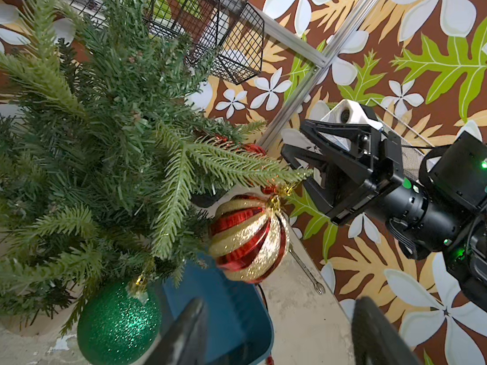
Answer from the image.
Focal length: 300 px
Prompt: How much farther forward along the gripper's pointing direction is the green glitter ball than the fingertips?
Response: 7.2 cm.

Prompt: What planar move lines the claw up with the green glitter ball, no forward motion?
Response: Left by 11.4 cm and down by 11.0 cm.

